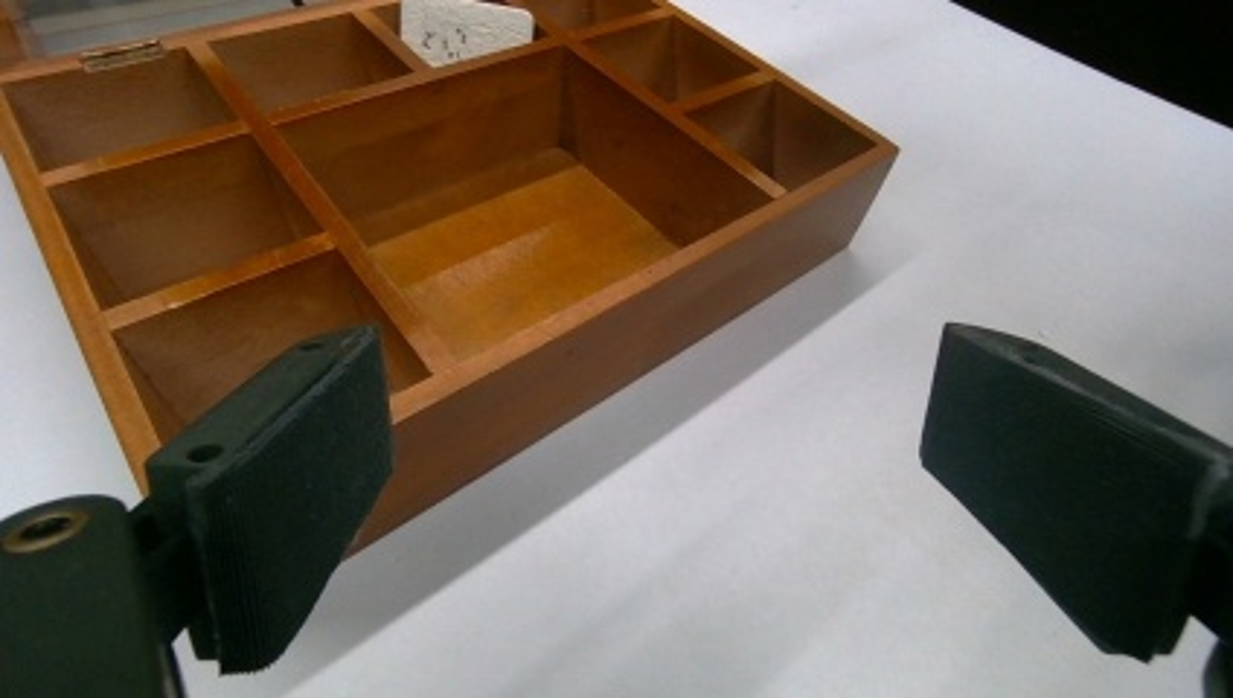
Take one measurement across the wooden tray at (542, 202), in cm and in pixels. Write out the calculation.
Real span ≈ 25.9 cm
Opposite edges: (75, 325), (888, 167)
Span in the image = √((888 − 75)² + (325 − 167)²) = 828 px
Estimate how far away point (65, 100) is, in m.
0.217
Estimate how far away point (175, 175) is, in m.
0.196
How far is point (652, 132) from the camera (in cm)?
24.4
